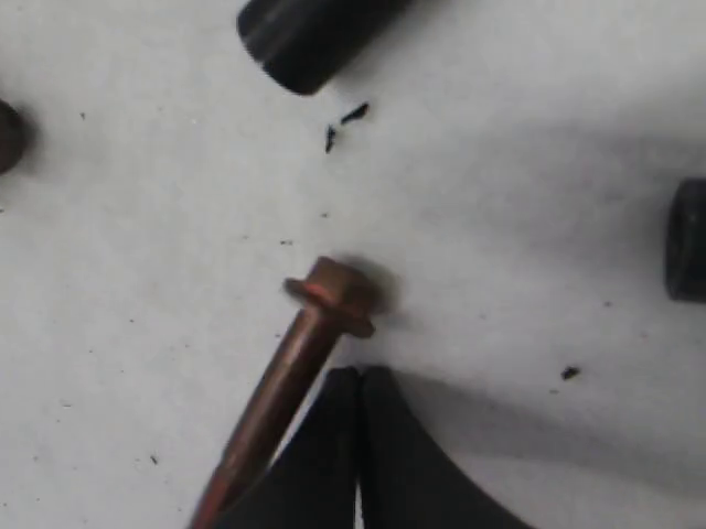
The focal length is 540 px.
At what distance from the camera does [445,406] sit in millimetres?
116

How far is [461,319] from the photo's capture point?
0.107 m

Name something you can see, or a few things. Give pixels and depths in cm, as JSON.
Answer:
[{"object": "copper bolt", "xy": [296, 369], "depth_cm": 10.5}]

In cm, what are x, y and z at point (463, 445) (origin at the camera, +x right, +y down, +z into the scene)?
(2.2, 4.4, 11.7)

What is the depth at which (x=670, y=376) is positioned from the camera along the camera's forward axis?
0.097 meters

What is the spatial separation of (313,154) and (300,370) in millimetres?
42

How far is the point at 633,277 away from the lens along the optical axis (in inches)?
3.66

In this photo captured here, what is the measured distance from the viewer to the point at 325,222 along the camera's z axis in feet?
0.363

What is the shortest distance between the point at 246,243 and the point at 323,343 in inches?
1.21

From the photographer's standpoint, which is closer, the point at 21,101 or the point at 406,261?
the point at 406,261

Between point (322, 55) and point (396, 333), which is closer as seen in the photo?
point (322, 55)

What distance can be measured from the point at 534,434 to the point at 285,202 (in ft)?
0.228

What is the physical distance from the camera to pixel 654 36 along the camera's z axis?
8.0 cm

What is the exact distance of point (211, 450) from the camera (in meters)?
0.148

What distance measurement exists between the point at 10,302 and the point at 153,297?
0.175ft

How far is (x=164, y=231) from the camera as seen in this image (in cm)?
12.7

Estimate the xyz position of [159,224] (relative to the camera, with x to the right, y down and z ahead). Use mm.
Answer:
(-47, -4, 127)

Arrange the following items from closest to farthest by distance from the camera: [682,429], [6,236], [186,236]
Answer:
[682,429]
[186,236]
[6,236]
